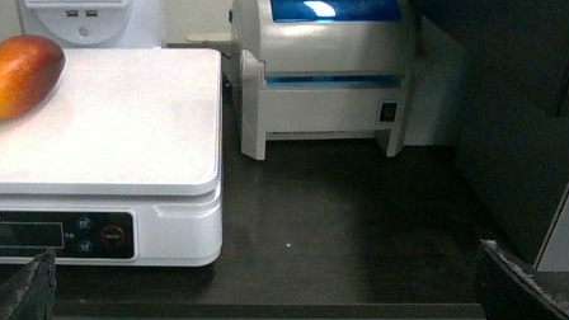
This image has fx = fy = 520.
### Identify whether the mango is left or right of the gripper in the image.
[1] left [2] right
1

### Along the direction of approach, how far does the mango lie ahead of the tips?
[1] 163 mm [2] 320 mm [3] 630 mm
2

